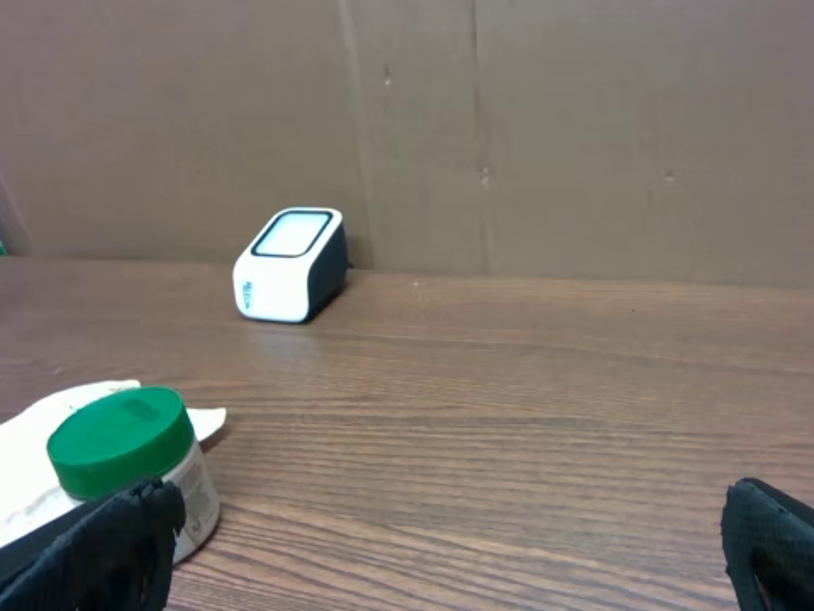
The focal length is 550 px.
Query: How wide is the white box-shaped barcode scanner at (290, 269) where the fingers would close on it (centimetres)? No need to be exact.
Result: I'd put it at 12 centimetres.
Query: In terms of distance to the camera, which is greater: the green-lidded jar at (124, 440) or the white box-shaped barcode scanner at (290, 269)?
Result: It's the white box-shaped barcode scanner.
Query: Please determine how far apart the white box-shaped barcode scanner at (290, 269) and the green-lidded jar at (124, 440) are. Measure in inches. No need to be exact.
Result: 12 inches
